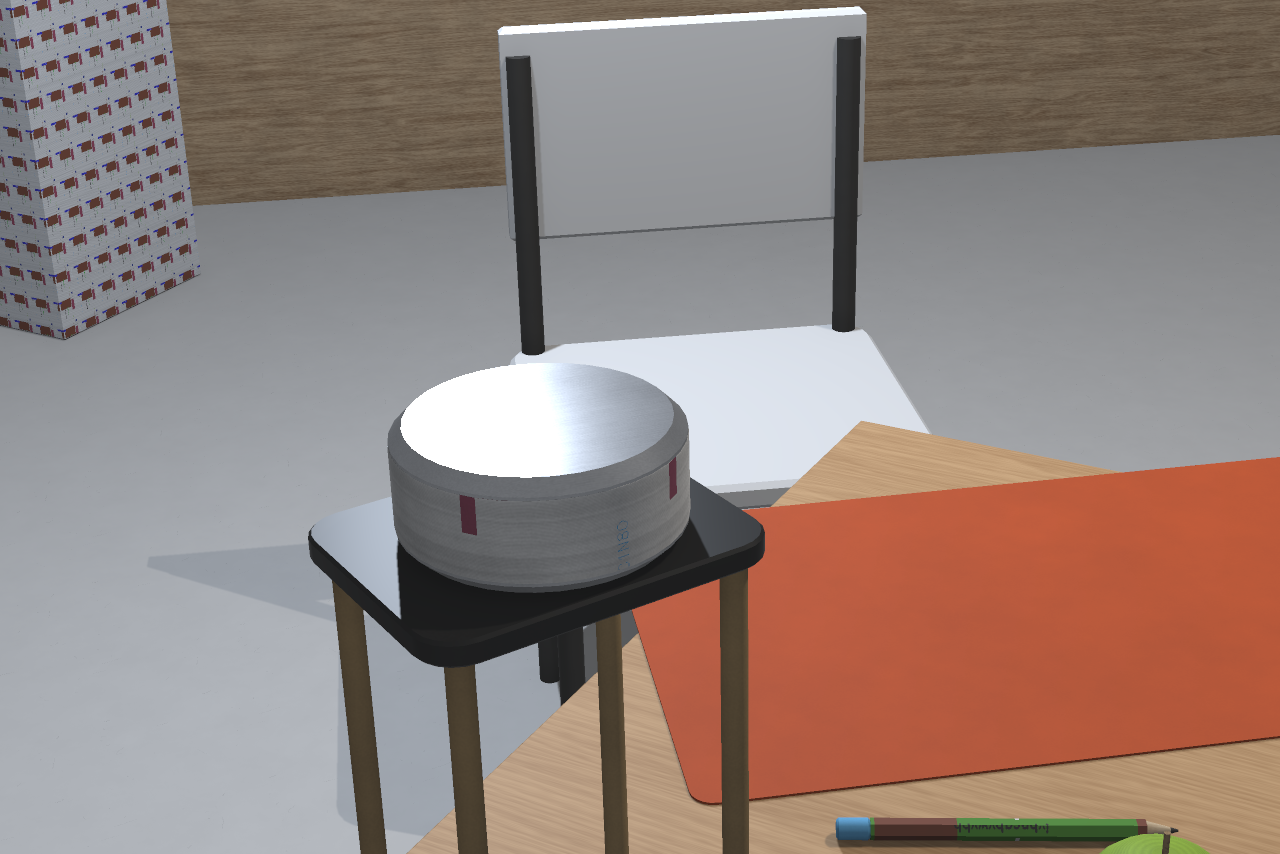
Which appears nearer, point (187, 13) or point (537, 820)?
point (537, 820)

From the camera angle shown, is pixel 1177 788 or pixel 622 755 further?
pixel 1177 788

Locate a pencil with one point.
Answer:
(994, 829)

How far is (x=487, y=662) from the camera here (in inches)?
102.88

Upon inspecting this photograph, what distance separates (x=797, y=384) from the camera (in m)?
2.27

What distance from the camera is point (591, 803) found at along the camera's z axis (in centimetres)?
89.0

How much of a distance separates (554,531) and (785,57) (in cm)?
181.0

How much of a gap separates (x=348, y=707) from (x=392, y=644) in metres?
2.08

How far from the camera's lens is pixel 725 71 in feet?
7.44

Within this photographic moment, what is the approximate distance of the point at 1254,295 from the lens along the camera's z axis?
3726mm

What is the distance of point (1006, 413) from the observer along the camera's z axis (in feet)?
10.75

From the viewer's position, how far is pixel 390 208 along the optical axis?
4.32 m

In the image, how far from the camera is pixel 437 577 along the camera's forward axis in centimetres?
54.8

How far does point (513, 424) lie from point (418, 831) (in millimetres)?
1804

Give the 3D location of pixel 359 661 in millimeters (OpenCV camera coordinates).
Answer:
(-84, 70, 593)

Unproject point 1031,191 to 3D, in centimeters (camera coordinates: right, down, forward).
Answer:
(85.2, -51.2, 431.3)

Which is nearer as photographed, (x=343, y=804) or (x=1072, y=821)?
(x=1072, y=821)

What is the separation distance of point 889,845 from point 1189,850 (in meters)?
0.14
